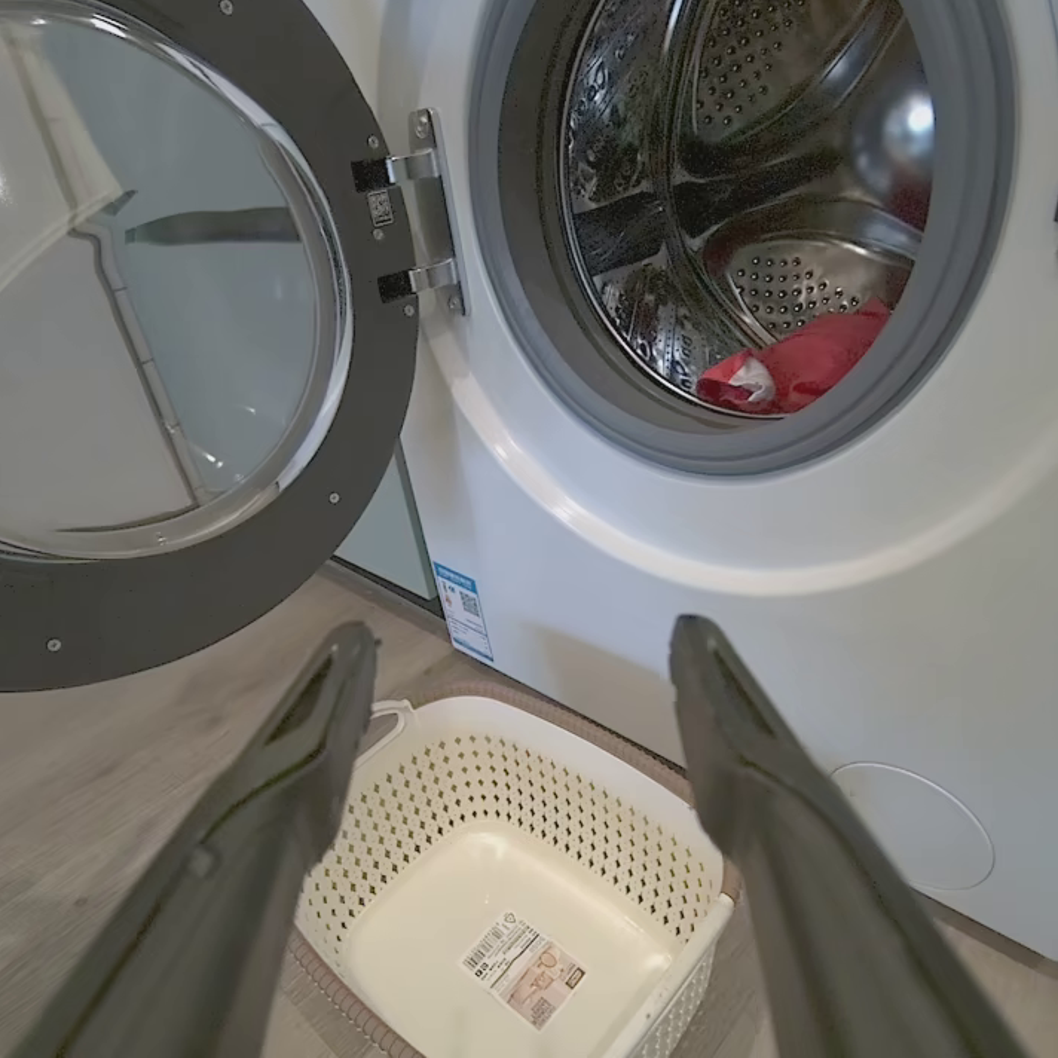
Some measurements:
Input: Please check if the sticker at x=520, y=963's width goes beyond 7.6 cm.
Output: no
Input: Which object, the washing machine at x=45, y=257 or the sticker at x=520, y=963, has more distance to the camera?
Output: My answer is the sticker.
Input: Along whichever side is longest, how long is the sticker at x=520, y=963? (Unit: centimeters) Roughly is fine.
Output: 7 cm or so.
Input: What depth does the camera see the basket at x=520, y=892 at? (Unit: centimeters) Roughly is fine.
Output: That's 58 cm.
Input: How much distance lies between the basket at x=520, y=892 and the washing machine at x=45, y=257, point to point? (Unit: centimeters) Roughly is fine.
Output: Around 55 cm.
